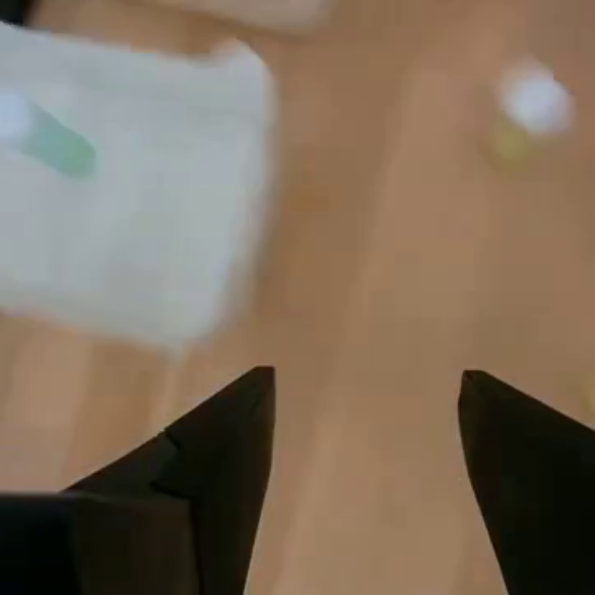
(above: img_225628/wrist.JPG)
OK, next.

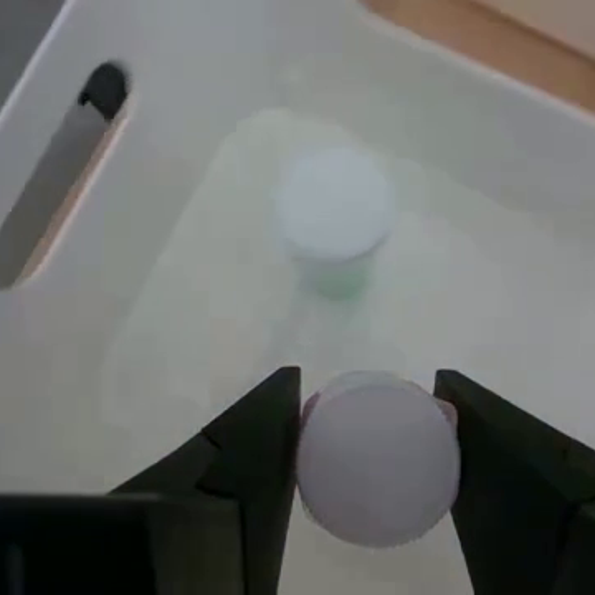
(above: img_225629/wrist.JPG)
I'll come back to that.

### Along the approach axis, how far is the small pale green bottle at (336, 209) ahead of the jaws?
0.016 m from the fingertips.

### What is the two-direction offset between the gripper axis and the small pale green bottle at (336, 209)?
The move is 0.007 m left and 0.035 m up.

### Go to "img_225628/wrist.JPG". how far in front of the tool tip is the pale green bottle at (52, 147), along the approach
0.197 m from the fingertips.

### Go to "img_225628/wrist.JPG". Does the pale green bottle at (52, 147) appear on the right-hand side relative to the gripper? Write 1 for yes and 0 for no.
0

